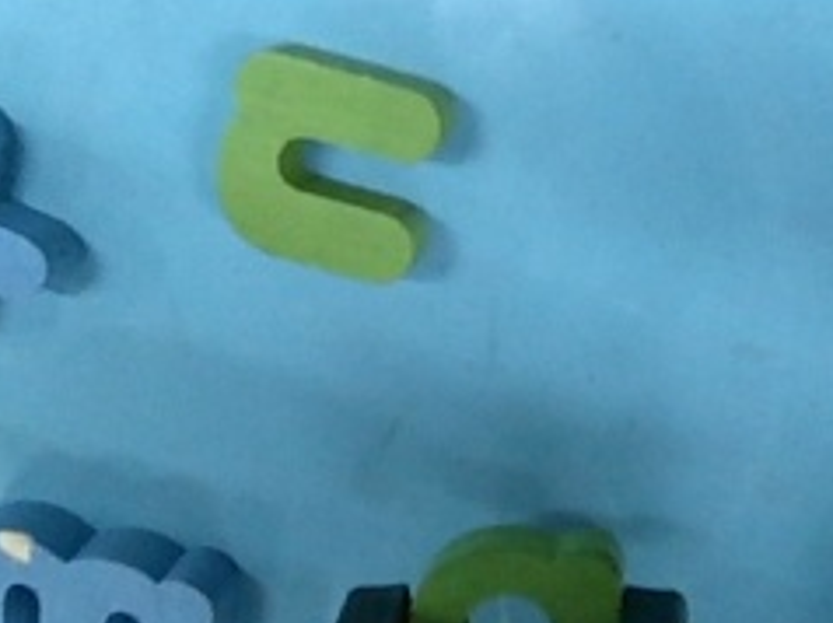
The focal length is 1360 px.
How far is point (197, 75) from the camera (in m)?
0.16
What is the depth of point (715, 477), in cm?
16.4
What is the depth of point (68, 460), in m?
0.17
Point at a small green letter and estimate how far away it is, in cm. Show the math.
Location: (299, 96)
Endpoints: (308, 264), (352, 62)
Span in the image = √((352 - 308)² + (264 - 62)²) = 207 px
True span ≈ 2.4 cm
Distance = focal length · true span / span in the image = 1360 · 2.4 / 207 = 15.8 cm
